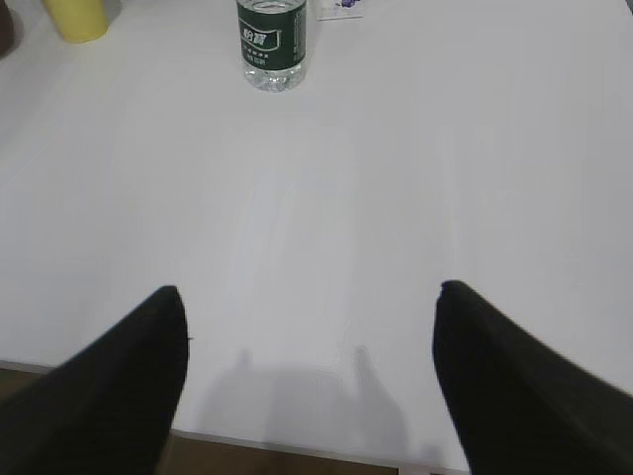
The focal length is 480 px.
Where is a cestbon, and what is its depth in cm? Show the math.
Position in the image: (272, 44)
Edges: (240, 46), (305, 46)
Span in pixels = 305 − 240 = 65 px
Real span ≈ 5.4 cm
Distance from the camera = focal length × real span / span in pixels = 480 × 5.4 / 65 = 39.9 cm
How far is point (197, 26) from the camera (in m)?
0.485
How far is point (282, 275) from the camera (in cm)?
31.9
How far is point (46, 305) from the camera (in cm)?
30.3
